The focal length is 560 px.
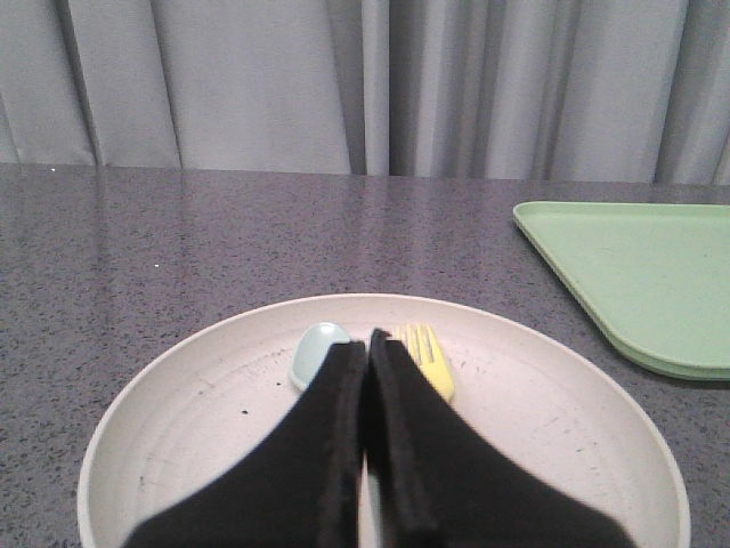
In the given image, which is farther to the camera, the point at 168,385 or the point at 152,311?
the point at 152,311

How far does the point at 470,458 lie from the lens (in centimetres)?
7.3

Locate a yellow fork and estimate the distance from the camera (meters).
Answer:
(429,359), 0.269 meters

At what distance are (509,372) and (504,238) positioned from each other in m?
0.214

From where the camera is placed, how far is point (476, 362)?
27.7 cm

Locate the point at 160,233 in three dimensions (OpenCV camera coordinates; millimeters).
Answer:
(-165, -12, 451)

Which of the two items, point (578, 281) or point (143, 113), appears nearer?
point (578, 281)

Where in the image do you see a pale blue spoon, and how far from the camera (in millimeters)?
[315, 349], 273 millimeters

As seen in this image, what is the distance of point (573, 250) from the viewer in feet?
1.425

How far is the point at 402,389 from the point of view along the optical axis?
0.096 meters

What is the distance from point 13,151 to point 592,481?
0.674 meters

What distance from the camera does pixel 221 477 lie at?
7.0 cm

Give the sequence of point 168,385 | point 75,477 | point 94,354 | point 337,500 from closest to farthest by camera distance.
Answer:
point 337,500, point 75,477, point 168,385, point 94,354

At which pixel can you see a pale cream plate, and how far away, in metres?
(205,400), 0.241 metres

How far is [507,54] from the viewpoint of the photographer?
23.86 inches

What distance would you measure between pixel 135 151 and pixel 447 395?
51.8 centimetres

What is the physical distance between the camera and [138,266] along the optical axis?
1.281ft

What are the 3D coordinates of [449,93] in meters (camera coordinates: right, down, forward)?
(0.093, -0.172, 0.622)

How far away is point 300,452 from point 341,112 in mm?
575

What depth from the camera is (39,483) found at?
207 millimetres
